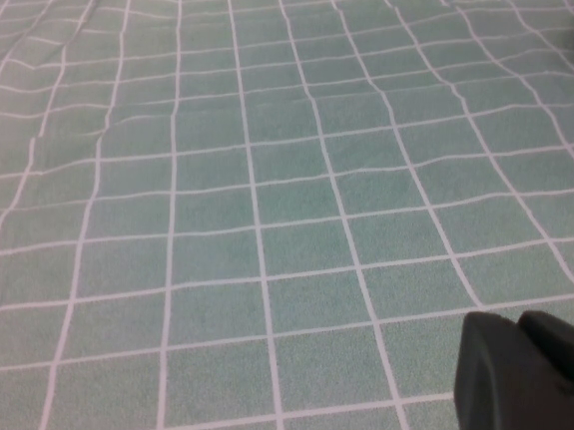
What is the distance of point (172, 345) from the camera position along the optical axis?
0.271 meters

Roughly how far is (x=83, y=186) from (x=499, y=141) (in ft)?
0.830

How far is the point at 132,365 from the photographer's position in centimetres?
26.4

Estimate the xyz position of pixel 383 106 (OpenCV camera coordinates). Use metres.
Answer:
(0.065, -0.074, 0.411)

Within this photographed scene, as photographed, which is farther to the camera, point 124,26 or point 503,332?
point 124,26

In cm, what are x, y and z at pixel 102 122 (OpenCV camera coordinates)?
(-12.5, -6.3, 41.1)

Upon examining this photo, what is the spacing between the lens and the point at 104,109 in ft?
1.392

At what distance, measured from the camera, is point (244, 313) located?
0.928 ft

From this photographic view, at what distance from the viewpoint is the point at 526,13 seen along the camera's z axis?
0.515 meters

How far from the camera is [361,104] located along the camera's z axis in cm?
41.4

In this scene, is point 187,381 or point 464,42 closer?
point 187,381

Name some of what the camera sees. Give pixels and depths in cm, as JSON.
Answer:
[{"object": "tablecloth", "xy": [211, 232], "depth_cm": 32.5}]

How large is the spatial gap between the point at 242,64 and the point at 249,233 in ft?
0.626

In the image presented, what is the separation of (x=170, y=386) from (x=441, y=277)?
0.449ft

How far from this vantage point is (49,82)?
456 mm

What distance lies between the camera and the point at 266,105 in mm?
420

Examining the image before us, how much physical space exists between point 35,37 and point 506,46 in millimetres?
381

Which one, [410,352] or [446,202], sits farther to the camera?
[446,202]
